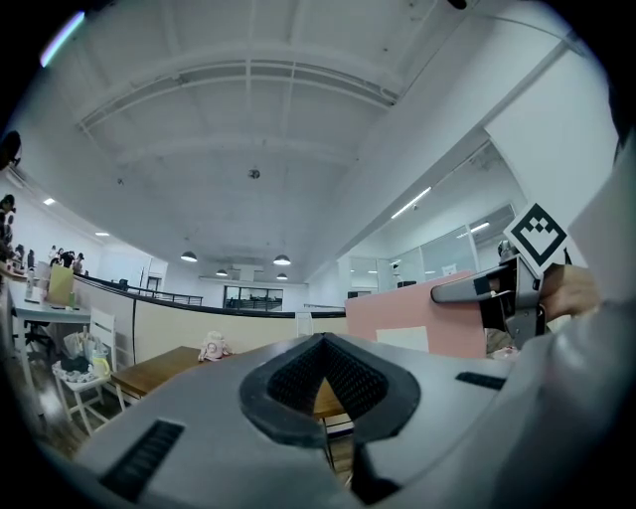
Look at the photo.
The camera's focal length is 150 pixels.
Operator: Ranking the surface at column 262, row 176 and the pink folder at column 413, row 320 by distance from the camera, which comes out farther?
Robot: The surface at column 262, row 176 is farther.
